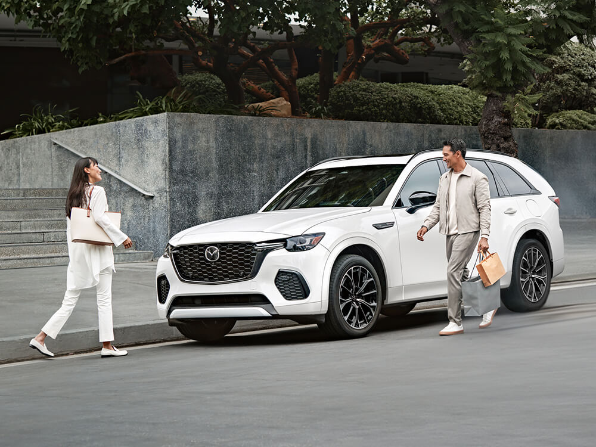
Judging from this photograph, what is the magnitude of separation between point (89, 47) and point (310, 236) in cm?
1075

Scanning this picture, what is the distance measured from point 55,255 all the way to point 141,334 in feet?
20.3

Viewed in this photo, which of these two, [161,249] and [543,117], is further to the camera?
[543,117]

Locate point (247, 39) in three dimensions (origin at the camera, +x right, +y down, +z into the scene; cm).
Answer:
(-120, -437, 2348)

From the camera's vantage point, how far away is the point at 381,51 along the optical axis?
26.1 m

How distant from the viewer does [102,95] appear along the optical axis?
35219 mm

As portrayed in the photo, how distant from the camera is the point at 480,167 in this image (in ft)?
36.5

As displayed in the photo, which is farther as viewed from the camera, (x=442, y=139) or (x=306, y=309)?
(x=442, y=139)

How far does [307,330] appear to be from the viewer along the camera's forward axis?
10.6 metres

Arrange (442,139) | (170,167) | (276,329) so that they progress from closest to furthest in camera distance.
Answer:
(276,329), (170,167), (442,139)

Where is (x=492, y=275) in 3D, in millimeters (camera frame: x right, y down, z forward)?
(1855, 491, 9422)

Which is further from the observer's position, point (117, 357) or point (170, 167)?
point (170, 167)

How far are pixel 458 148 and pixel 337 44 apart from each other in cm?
1201

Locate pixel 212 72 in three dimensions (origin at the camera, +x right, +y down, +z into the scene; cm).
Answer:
(-196, -346, 2267)

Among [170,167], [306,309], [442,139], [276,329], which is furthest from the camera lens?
[442,139]

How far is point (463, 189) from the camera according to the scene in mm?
9547

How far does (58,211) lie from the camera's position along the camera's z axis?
18.0m

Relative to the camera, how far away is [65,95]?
34.6 metres

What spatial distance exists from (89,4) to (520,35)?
719cm

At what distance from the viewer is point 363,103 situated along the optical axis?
21906mm

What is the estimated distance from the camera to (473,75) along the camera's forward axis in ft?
56.3

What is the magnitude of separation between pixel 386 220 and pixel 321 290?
1189 millimetres

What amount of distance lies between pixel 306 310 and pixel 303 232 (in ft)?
2.38
